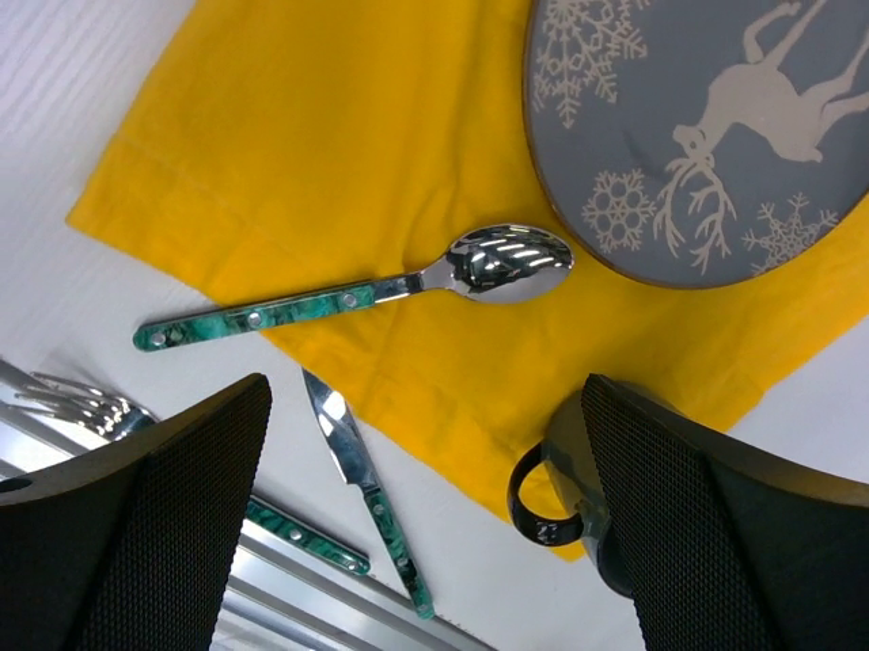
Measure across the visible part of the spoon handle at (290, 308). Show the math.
True span ≈ 13.8 cm
Opposite edges: (133, 340), (418, 284)
Apparent span = √((418 − 133)² + (340 − 284)²) = 290 px
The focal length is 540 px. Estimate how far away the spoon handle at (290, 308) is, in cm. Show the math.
Distance = focal length × true span ÷ apparent span = 540 × 13.8 ÷ 290 = 25.7 cm
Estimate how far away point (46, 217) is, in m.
0.228
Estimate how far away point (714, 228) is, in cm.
28.1
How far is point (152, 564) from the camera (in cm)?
9.0
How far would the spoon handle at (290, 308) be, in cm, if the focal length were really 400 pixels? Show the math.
Distance = focal length × true span ÷ apparent span = 400 × 13.8 ÷ 290 = 19.0 cm
